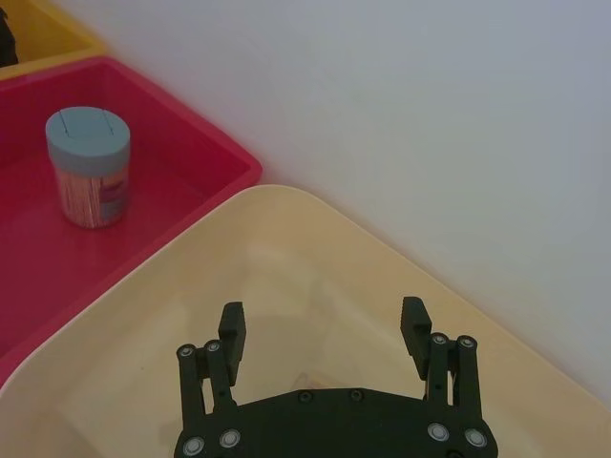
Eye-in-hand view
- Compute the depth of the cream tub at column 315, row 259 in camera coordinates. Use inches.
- around 12.2 in
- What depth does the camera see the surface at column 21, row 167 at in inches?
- around 11.3 in
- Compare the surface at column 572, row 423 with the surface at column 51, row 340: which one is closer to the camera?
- the surface at column 51, row 340
